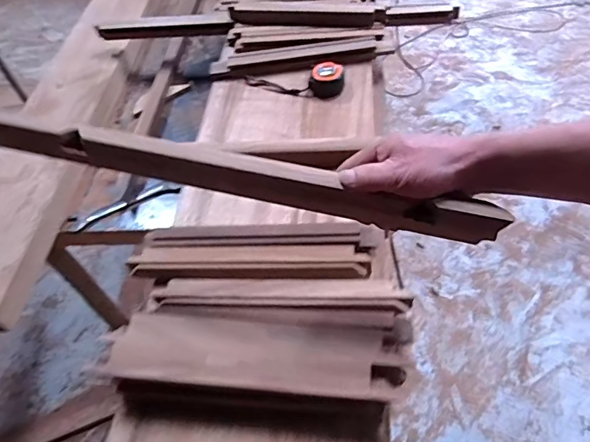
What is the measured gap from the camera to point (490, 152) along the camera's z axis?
38.1 cm

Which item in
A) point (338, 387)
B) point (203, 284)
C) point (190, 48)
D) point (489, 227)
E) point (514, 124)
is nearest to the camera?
point (489, 227)

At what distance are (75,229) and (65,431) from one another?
813mm

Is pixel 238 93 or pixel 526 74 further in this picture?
pixel 526 74

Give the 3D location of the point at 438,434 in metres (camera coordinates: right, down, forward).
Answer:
(0.371, 0.552, 1.200)

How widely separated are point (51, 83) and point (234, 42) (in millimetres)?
403

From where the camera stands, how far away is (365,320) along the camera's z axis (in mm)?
523

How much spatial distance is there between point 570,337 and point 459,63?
1311mm

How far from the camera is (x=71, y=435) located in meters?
1.33

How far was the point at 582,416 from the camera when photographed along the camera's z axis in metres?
1.18

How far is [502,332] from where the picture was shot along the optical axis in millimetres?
1340

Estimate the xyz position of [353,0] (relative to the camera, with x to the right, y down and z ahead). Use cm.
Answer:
(12.1, -45.4, 96.1)

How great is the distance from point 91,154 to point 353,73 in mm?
519

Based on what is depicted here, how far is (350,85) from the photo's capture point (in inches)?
32.82

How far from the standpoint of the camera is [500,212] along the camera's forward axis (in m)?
0.39

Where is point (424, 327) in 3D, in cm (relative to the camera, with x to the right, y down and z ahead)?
(38.5, 31.4, 137.1)

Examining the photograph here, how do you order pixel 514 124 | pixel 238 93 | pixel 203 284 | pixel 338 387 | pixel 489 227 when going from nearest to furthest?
pixel 489 227
pixel 338 387
pixel 203 284
pixel 238 93
pixel 514 124

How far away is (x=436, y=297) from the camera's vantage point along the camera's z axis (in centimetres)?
142.2

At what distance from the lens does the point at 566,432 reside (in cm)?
116.0

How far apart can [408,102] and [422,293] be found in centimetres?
89.4

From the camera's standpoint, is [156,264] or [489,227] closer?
[489,227]

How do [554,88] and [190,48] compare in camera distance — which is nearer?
[190,48]

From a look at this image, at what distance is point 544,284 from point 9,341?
1633 millimetres
